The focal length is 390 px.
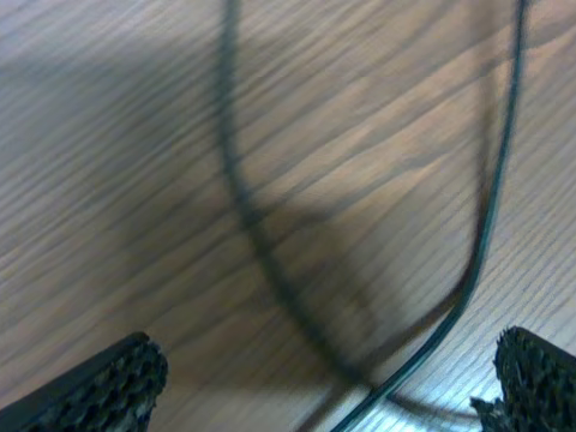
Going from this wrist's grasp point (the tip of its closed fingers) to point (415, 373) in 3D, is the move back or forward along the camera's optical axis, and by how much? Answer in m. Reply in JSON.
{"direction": "forward", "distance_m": 0.054}

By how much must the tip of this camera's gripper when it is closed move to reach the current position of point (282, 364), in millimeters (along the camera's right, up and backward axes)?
(-11, -25, -61)

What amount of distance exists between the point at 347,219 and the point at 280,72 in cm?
7.8

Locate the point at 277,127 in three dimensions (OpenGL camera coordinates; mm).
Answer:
(-4, 40, -180)

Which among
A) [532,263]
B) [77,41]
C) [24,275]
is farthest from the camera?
[77,41]

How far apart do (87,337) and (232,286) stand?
0.06 meters

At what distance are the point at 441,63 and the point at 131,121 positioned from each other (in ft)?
0.49

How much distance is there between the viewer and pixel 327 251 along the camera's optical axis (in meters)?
0.17

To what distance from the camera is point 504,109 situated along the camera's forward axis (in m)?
0.17

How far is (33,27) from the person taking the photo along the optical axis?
0.684 feet

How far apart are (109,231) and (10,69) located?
0.10m

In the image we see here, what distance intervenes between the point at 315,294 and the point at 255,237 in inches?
1.40

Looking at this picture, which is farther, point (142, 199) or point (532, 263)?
point (142, 199)

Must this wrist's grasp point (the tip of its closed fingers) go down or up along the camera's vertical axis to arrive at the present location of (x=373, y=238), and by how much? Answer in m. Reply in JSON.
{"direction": "up", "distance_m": 0.024}

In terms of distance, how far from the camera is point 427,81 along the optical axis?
177 mm

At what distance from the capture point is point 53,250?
0.586 ft

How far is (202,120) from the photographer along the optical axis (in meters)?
0.19

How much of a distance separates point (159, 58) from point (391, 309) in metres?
0.16

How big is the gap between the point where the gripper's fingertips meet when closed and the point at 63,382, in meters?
0.05

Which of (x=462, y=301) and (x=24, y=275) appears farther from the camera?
(x=24, y=275)

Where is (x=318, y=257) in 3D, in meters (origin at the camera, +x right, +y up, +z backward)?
(0.013, -0.017, -0.164)

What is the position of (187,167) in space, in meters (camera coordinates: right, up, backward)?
(-0.044, 0.022, -0.181)

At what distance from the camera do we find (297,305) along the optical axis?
16.1 cm

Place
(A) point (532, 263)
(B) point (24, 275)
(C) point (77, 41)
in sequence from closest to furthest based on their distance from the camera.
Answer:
(A) point (532, 263)
(B) point (24, 275)
(C) point (77, 41)

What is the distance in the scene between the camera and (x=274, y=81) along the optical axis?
18.6cm

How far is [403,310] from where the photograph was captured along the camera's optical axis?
6.11 inches

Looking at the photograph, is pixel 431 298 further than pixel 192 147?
No
